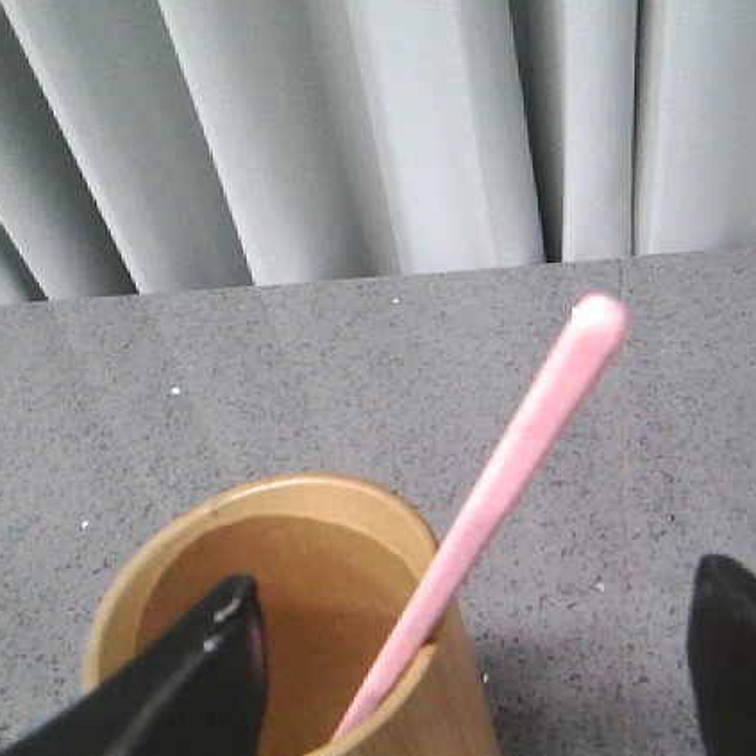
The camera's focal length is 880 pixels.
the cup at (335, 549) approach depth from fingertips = 10.0cm.
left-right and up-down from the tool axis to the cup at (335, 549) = Left by 3.8cm and down by 4.7cm.
